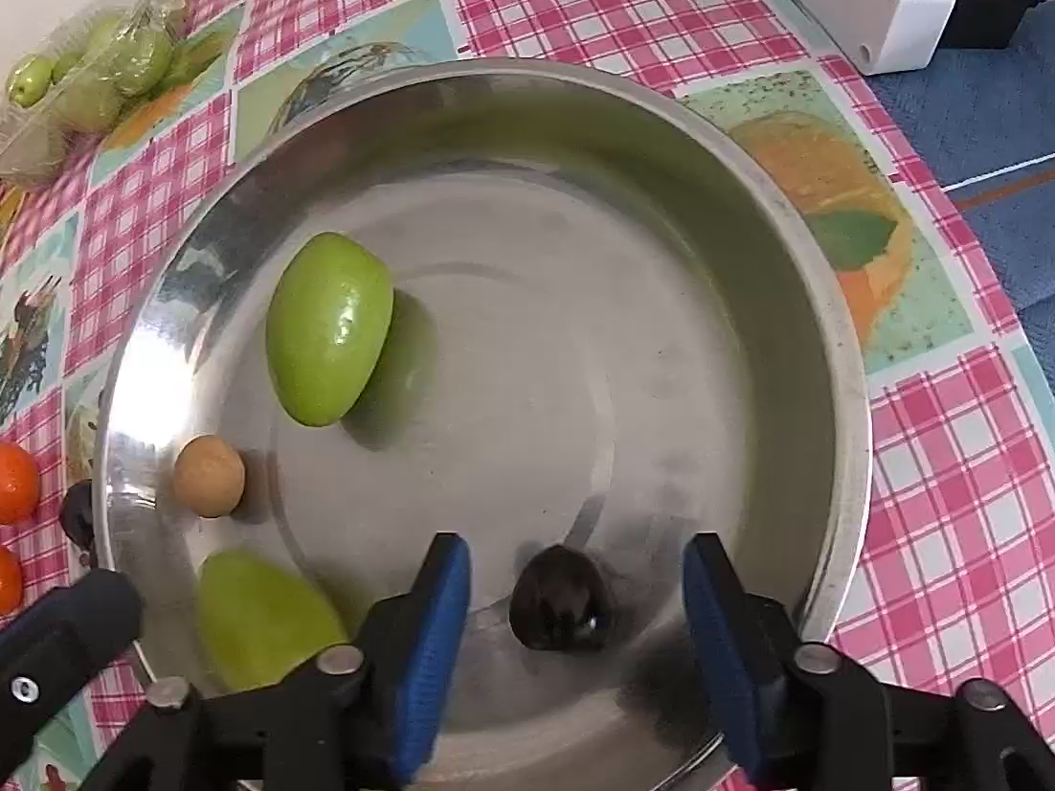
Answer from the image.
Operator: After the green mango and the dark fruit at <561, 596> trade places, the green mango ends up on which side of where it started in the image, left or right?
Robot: right
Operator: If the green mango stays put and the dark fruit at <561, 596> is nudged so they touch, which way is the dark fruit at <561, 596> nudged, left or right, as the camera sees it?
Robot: left
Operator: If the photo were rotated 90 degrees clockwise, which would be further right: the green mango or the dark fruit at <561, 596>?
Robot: the green mango
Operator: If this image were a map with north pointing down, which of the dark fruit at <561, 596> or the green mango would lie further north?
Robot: the dark fruit
